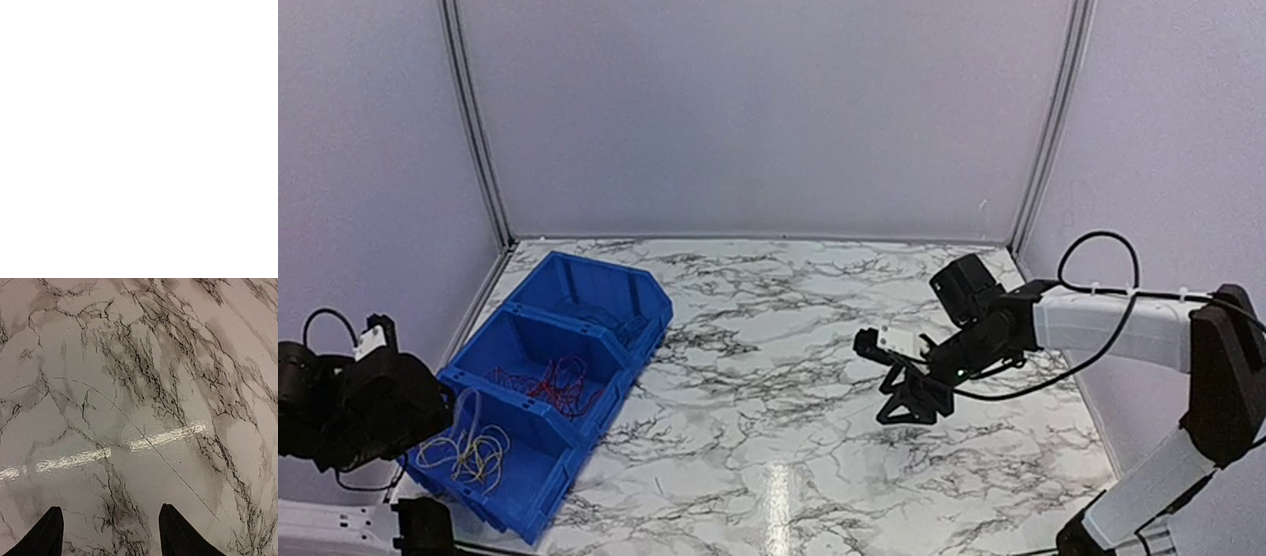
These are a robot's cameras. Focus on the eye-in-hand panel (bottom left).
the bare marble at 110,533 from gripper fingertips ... 8 centimeters
